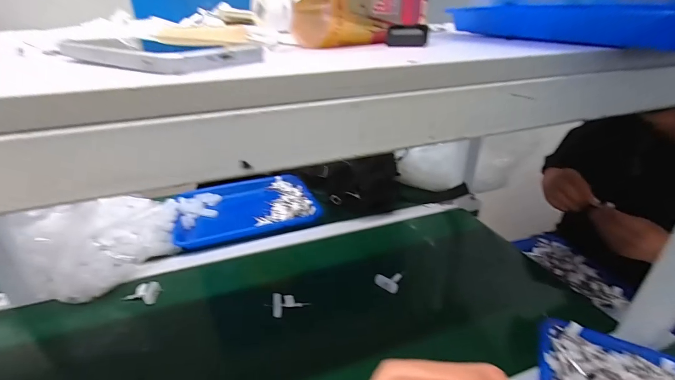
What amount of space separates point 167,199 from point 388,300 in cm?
57.3

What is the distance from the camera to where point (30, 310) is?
1.927 feet

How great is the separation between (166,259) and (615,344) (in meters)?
0.747

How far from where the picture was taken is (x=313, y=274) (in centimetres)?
70.3

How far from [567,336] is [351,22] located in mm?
495

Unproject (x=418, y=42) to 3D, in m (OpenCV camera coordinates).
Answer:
(0.075, -0.136, 0.314)

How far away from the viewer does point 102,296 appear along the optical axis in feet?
1.948

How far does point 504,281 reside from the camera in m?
0.880

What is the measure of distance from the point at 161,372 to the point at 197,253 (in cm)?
29.9

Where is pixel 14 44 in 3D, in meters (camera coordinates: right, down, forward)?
(-0.293, -0.132, 0.309)

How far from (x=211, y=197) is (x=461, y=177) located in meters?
0.613

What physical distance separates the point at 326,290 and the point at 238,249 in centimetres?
20.2

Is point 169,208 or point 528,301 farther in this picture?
point 528,301

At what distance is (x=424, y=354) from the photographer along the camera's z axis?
2.640 ft

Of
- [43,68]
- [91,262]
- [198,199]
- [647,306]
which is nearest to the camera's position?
[43,68]

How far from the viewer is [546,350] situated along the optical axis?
456 mm

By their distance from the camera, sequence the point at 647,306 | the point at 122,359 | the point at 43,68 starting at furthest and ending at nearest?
the point at 122,359 > the point at 647,306 > the point at 43,68

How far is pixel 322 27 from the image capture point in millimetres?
301

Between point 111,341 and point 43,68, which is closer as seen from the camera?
point 43,68

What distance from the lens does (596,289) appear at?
0.684 m

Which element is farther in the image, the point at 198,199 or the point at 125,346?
the point at 198,199

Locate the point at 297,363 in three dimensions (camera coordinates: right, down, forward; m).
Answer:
(-0.077, 0.332, 0.649)

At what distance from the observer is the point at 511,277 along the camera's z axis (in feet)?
2.849
